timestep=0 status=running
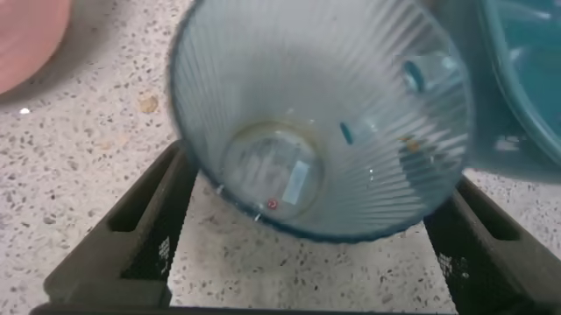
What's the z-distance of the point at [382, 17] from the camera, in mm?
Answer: 96
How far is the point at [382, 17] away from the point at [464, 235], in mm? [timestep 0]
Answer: 75
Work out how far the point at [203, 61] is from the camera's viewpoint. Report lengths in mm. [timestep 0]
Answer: 90
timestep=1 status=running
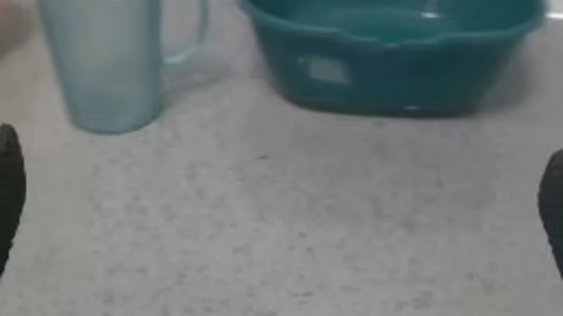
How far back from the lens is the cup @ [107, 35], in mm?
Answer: 448
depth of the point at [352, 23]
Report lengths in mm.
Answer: 626
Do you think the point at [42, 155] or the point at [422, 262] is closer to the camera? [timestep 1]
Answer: point at [422, 262]
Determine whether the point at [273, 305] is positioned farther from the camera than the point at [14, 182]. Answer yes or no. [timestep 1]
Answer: yes
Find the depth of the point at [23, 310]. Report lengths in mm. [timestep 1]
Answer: 365
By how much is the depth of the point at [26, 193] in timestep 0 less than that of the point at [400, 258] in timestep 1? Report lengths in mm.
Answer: 258
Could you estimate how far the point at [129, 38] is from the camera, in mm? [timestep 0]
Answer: 183
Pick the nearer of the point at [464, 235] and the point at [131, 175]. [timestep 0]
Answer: point at [464, 235]
